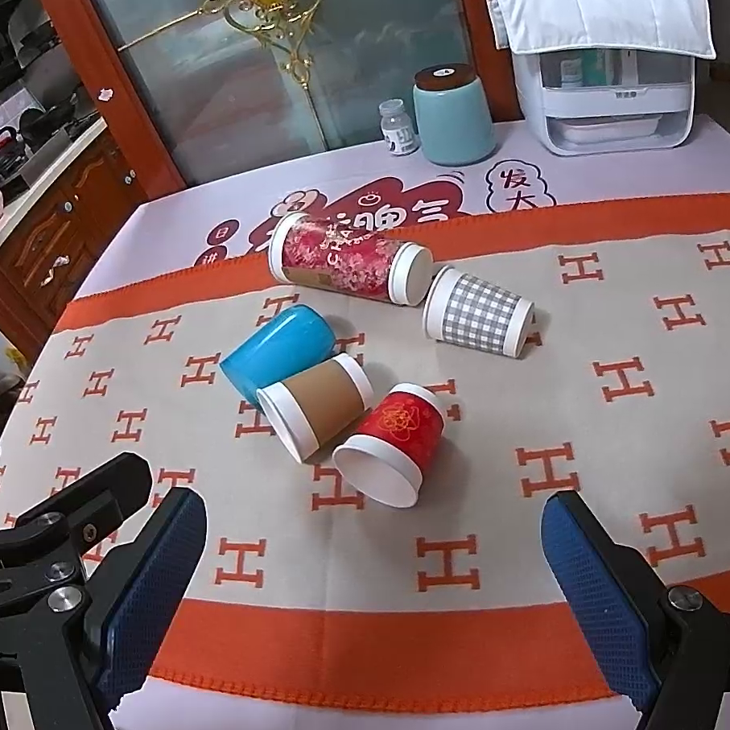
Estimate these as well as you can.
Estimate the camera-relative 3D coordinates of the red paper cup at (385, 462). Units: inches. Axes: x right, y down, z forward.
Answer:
(0.3, 2.5, 13.2)
